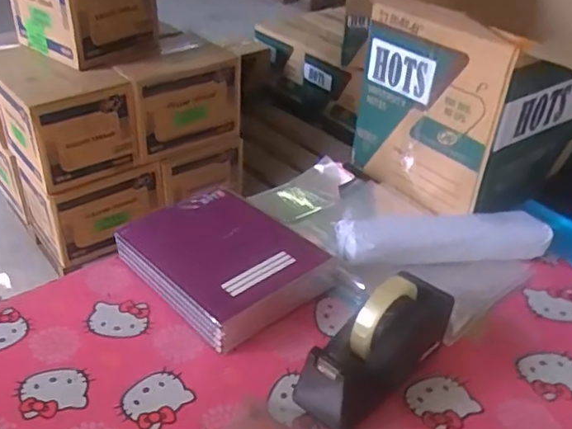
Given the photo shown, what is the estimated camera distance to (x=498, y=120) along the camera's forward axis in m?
0.91

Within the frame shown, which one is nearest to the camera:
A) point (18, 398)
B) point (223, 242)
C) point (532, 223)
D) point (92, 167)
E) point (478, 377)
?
point (18, 398)

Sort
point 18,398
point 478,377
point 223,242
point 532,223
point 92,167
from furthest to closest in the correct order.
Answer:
1. point 92,167
2. point 532,223
3. point 223,242
4. point 478,377
5. point 18,398

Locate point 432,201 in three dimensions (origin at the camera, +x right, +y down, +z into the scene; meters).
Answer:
(0.246, -0.019, 1.047)

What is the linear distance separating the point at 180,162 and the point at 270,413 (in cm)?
167.0

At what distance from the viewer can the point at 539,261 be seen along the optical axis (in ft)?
3.12

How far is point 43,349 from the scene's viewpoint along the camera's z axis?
0.74 m

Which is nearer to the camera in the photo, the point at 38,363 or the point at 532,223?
the point at 38,363

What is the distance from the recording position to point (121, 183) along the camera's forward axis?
2.10 m

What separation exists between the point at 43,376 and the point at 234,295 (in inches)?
10.25

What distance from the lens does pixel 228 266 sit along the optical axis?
78.4 cm

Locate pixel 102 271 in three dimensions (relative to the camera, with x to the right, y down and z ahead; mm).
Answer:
(-272, 85, 846)

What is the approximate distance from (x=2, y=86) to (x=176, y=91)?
59.0 centimetres

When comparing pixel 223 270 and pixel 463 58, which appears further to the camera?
pixel 463 58

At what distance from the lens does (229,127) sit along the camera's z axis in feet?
7.75

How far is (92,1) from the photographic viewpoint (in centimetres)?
206.4

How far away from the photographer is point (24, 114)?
1.84 metres

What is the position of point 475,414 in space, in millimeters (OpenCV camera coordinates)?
(220, 235, 698)

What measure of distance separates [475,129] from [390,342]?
406 millimetres

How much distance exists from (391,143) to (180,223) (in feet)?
1.36

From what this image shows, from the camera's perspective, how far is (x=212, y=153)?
2337mm

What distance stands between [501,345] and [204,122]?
1.66 meters

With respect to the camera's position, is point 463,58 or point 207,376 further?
point 463,58
